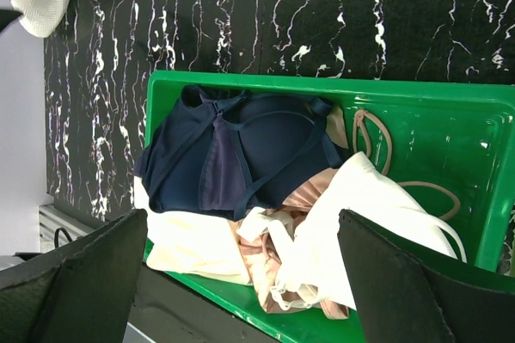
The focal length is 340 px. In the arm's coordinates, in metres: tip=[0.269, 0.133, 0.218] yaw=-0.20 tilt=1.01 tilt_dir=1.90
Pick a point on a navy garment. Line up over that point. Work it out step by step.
Navy garment: at (229, 152)
Going straight down, the gripper lands at: (354, 188)
Gap right in the image ≈ -0.123 m
Gap up in the image ≈ 0.028 m
Image right, in the arm's axes = (cos(yaw), sin(yaw)) = (cos(-0.20), sin(-0.20)) = (0.980, -0.199)
Image up, in the arm's axes = (-sin(yaw), cos(yaw)) = (0.199, 0.980)
Move = gap right * image right + gap up * image up = -0.123 * (0.980, -0.199) + 0.028 * (0.199, 0.980) = (-0.115, 0.052) m
Target = tip + move = (0.269, 0.133) + (-0.115, 0.052) = (0.154, 0.185) m
Distance to move = sqrt((-0.115)^2 + 0.052^2) = 0.126 m
Lined up to begin with (within 0.02 m)? 0.126 >= 0.02, so no
